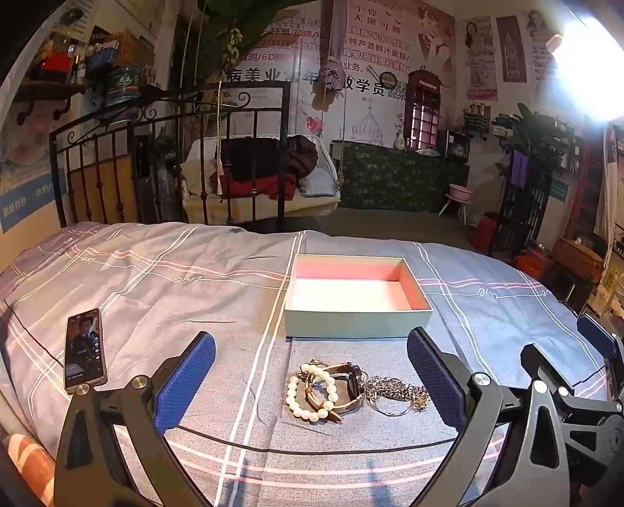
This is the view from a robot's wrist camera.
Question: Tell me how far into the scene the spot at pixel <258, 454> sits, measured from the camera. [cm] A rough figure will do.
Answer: 16 cm

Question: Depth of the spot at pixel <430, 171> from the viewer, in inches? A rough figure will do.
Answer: 100 in

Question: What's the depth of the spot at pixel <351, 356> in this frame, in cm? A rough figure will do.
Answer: 28 cm

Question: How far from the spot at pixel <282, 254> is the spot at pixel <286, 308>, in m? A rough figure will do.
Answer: 0.24 m

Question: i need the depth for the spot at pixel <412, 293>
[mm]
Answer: 362 mm

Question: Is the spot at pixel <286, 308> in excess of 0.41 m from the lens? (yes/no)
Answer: no

